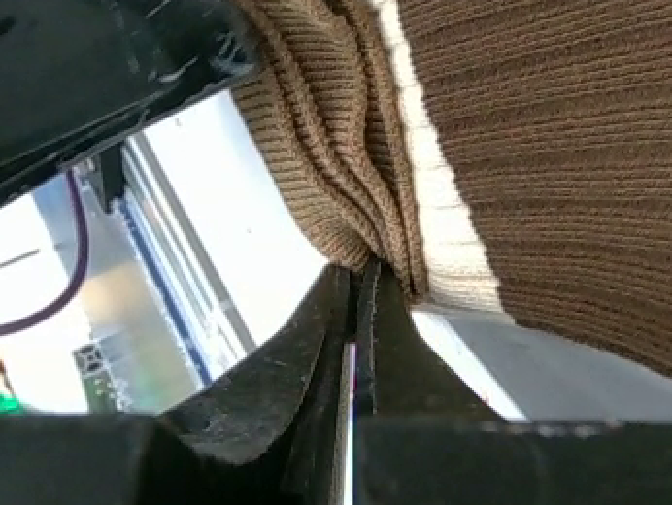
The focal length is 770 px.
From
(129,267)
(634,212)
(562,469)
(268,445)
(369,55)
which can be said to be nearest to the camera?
(562,469)

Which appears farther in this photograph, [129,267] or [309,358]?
[129,267]

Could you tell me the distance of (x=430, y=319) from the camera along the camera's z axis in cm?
15.4

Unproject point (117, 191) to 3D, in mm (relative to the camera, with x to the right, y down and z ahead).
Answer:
(-107, -31, 383)

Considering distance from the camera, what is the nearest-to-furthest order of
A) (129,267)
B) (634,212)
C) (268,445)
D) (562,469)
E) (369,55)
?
(562,469), (268,445), (634,212), (369,55), (129,267)

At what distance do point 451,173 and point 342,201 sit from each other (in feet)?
0.089

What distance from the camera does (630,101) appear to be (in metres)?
0.085

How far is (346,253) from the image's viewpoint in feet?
0.466

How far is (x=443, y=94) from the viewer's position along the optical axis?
110 mm

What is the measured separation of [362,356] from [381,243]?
0.043 m

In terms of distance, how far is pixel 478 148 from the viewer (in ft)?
0.356

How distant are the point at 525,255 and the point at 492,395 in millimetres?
46

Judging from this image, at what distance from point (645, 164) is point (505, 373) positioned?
6.1cm

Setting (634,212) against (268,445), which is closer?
(268,445)

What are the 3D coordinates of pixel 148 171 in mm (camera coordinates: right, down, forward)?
(-80, -35, 331)

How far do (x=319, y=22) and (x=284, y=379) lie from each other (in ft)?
0.197

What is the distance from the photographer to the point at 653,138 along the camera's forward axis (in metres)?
0.084

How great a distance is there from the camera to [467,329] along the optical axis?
0.471ft

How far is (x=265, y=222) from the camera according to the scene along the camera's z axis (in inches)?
8.82

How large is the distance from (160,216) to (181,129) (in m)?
0.080

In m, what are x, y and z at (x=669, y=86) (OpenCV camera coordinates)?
(0.037, -0.018, 0.080)

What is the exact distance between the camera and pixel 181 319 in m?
0.363
